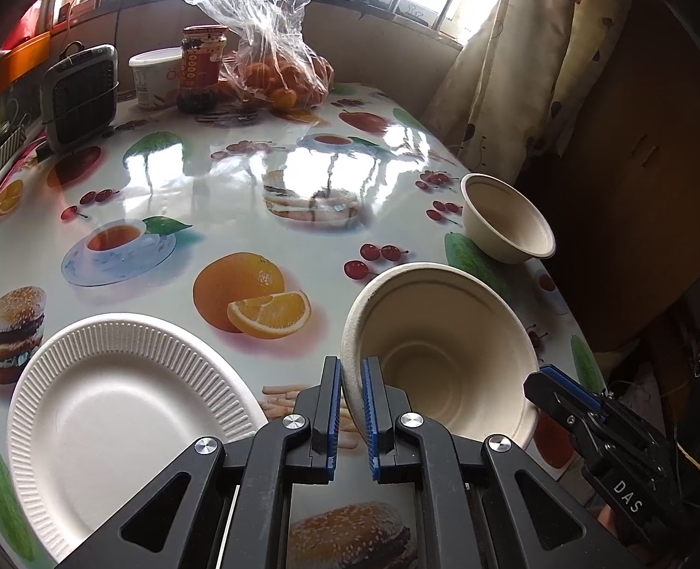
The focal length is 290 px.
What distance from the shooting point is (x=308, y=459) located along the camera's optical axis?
6.8 cm

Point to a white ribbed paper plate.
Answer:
(114,408)

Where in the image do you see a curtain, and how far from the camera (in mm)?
[512, 74], 392 mm

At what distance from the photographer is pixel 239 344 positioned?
0.533 ft

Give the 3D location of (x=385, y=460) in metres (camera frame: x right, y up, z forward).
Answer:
(0.010, -0.048, 0.067)

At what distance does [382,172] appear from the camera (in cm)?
33.1

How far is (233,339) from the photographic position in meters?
0.16

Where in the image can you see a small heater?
(79, 97)

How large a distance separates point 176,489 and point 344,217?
0.24 meters

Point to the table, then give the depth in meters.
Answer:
(239, 176), 0.251 meters

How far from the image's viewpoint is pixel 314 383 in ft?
0.54

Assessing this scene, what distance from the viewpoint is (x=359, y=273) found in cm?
22.4

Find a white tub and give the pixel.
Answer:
[153, 79]

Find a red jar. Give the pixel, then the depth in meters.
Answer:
[202, 69], 0.262 meters

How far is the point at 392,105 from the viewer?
490 mm

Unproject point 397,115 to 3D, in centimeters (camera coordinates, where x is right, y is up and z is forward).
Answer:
(9.0, 31.9, 46.3)

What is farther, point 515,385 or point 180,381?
point 515,385

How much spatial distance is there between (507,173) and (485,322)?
1.683 ft

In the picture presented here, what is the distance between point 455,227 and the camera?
12.06 inches

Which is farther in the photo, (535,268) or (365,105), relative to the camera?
(365,105)

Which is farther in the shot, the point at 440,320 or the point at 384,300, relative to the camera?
the point at 440,320

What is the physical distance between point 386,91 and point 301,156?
51.4 centimetres

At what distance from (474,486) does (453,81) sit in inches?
32.30
